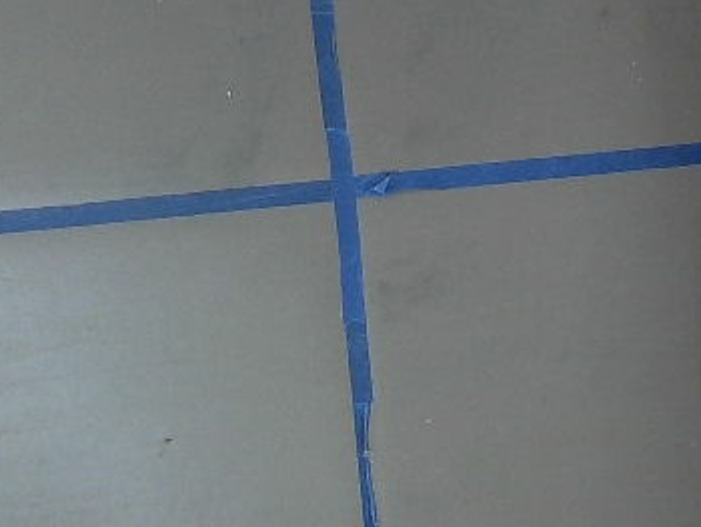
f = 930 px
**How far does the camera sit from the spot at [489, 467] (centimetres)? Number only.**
44.7

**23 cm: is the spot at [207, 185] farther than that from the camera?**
yes

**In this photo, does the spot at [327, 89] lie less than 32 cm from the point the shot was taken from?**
no

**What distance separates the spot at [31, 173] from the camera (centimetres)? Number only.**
41.9

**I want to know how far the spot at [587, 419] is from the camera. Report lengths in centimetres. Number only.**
44.4

